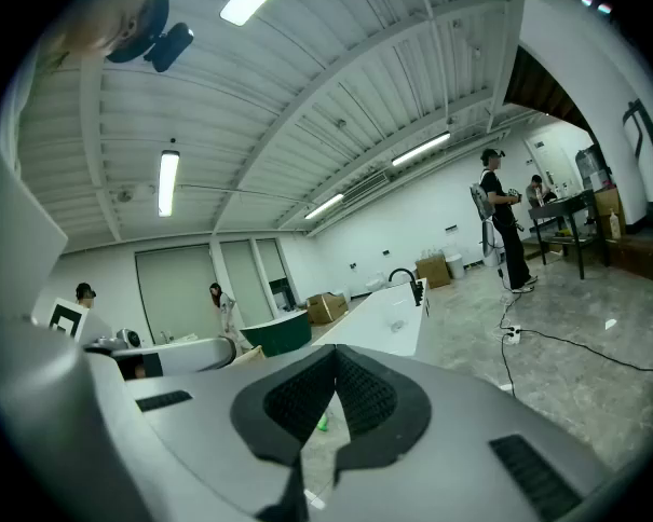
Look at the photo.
- distance from camera to the tub at <381, 315>?
[A] 13.3 ft
[B] 6.5 ft
[C] 9.3 ft
- B
- Tell me by how much the point at <372, 239> is farther from the camera than the point at <235, 234>.
[A] 2.6 ft
[B] 5.4 ft
- A
- hey which is further back, the point at <409, 206> or the point at <302, 256>
[A] the point at <409, 206>
[B] the point at <302, 256>
- B
- Find the distance between the point at <336, 232> and the camera.
[A] 62.5 ft
[B] 119.3 ft
[C] 32.8 ft
[D] 17.2 ft
- D
- Tell me the distance from the camera to the point at <266, 297>.
[A] 20.9 ft
[B] 12.9 ft
- B
